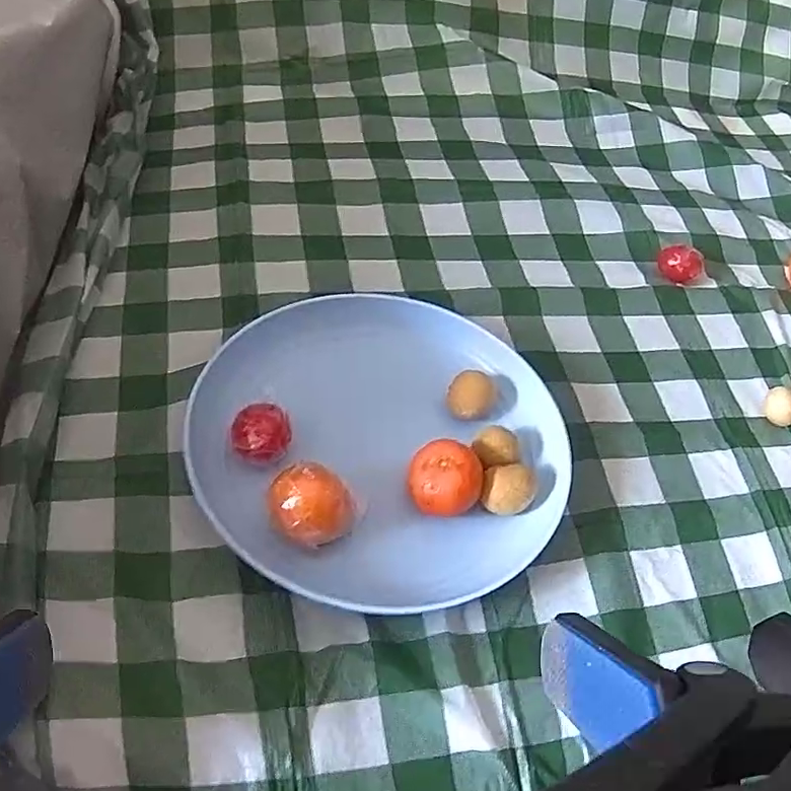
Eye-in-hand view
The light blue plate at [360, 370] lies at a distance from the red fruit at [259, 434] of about 8 centimetres.
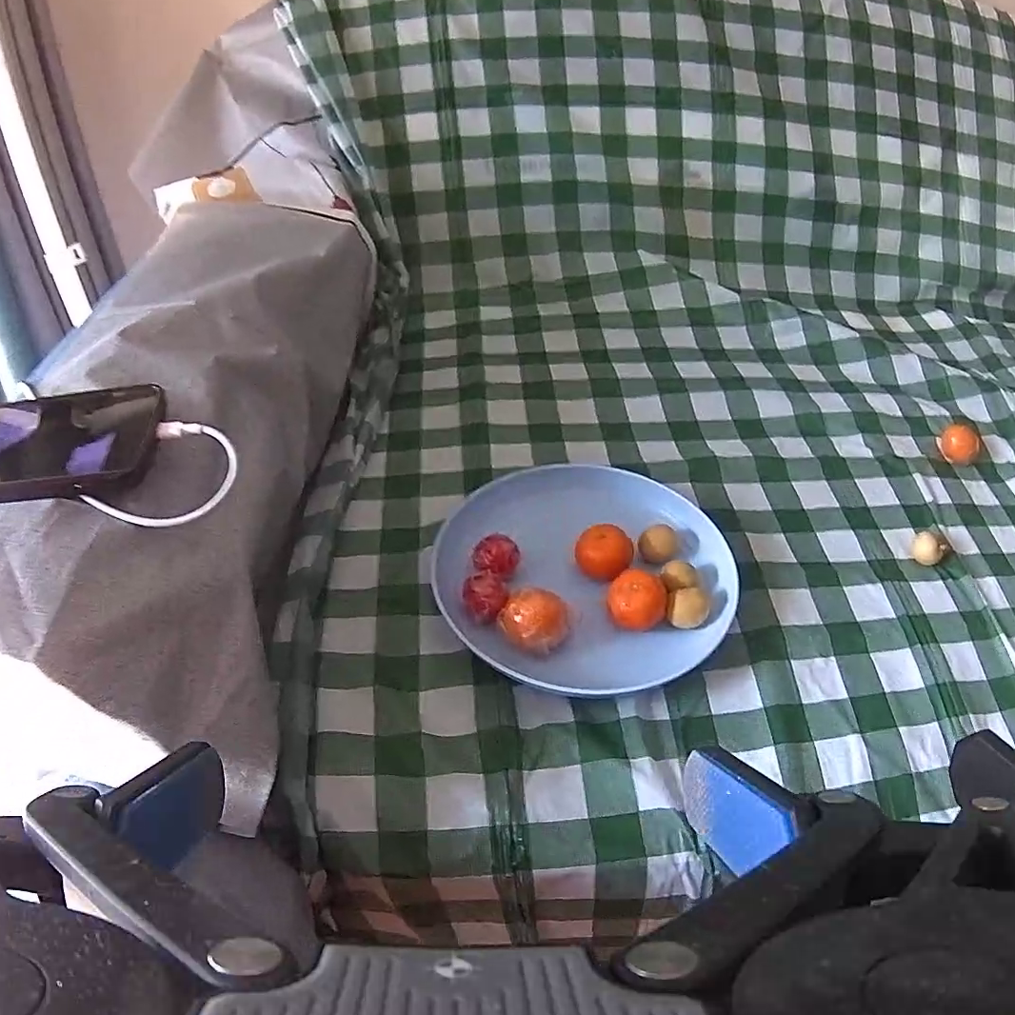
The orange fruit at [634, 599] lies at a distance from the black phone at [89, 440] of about 32 centimetres.
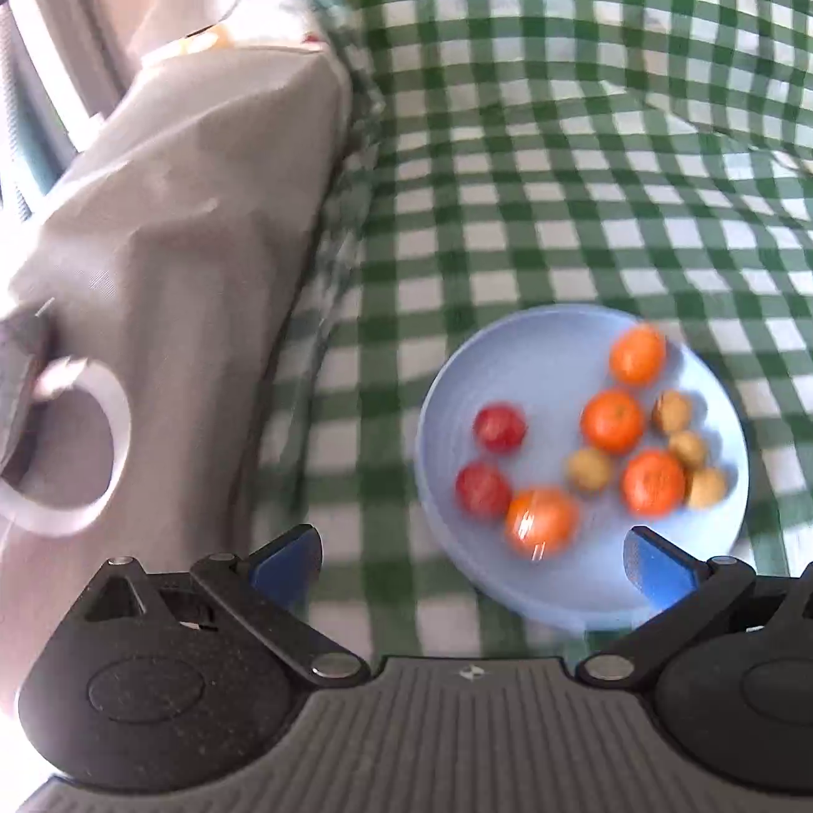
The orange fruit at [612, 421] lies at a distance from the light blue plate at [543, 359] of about 7 centimetres.
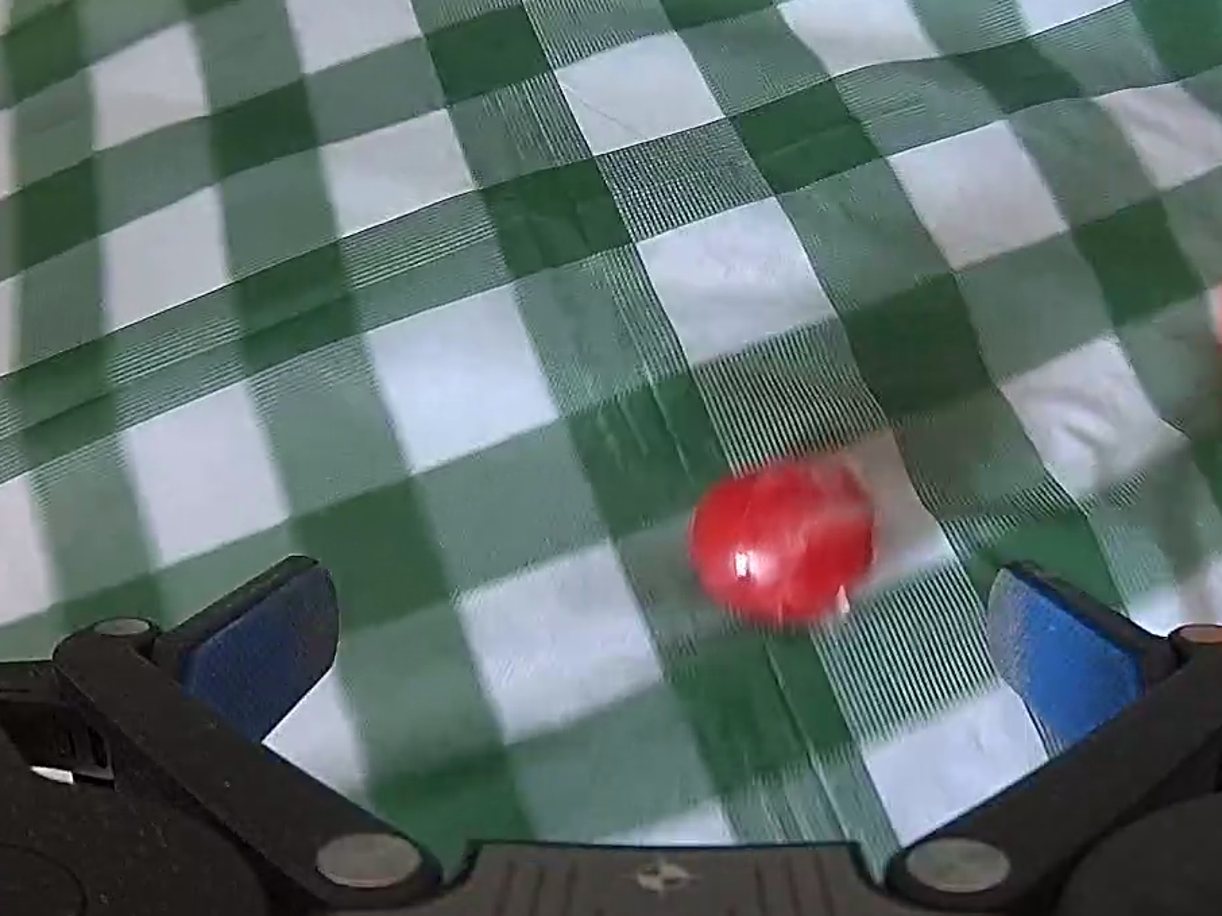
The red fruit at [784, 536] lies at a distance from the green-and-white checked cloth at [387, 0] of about 17 centimetres.
